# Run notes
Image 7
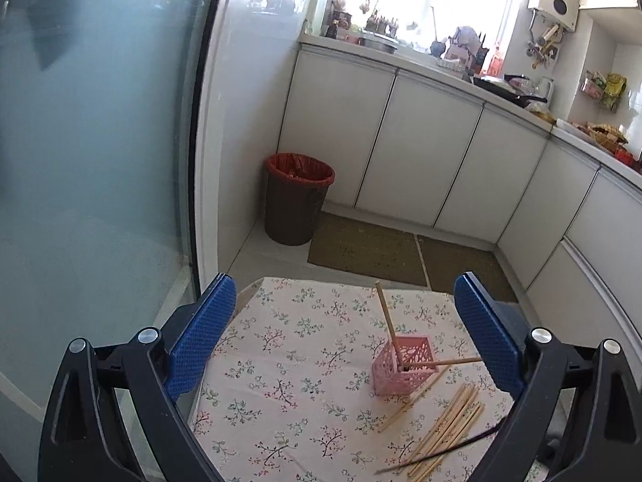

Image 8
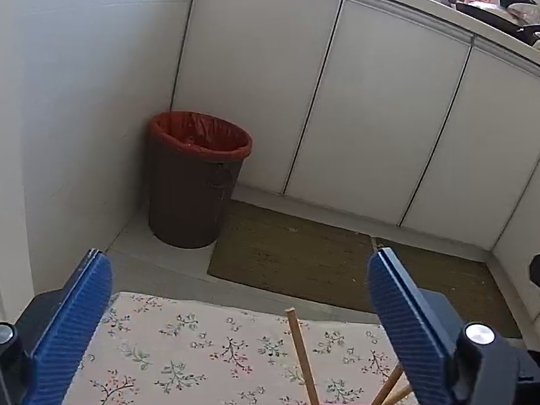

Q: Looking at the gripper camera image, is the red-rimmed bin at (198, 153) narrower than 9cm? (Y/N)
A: N
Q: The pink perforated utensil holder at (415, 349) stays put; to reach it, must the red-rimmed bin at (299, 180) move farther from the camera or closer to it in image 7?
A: closer
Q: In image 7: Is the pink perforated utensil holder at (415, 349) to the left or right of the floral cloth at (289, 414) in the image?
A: right
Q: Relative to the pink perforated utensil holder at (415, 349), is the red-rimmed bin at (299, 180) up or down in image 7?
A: up
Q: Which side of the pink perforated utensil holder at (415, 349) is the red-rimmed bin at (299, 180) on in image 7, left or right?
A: left
